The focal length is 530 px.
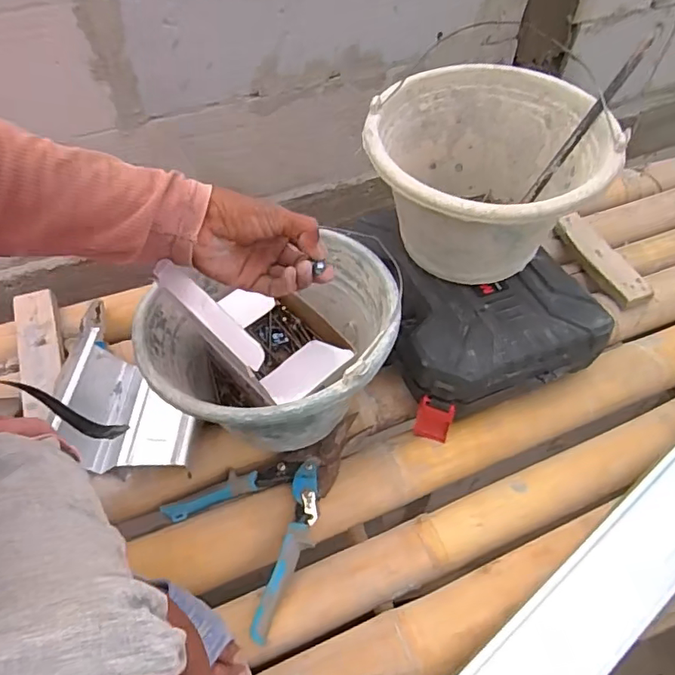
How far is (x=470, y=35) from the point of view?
0.885 metres

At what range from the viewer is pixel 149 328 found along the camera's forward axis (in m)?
0.522

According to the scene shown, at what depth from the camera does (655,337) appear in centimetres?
70.8

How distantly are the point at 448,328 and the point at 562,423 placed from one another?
19.7cm

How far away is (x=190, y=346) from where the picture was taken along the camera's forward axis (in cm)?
58.0

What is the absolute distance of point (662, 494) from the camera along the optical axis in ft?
1.791

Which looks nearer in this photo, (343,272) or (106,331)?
(343,272)

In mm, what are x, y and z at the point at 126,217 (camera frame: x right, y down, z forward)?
(-161, -91, 404)

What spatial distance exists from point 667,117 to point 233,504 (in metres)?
1.264

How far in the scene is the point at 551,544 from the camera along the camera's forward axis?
1.785 feet

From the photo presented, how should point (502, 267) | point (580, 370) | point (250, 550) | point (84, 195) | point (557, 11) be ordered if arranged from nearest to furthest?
point (84, 195) → point (250, 550) → point (502, 267) → point (580, 370) → point (557, 11)

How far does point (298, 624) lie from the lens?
51.1cm

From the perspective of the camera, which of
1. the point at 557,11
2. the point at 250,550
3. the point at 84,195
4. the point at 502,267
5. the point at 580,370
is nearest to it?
the point at 84,195

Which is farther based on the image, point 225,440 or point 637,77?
point 637,77

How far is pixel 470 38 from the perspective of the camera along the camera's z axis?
891mm

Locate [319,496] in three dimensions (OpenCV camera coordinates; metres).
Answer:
(-0.020, 0.168, 0.558)

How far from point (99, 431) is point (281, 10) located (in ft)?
2.033

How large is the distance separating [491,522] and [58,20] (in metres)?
0.786

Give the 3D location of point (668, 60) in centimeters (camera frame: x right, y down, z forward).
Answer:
(70.0, -58.5, 111.6)

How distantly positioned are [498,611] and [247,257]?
0.406 m

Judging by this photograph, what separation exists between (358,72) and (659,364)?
2.038 ft

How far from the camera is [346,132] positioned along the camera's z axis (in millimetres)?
873

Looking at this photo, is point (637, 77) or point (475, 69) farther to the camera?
point (637, 77)
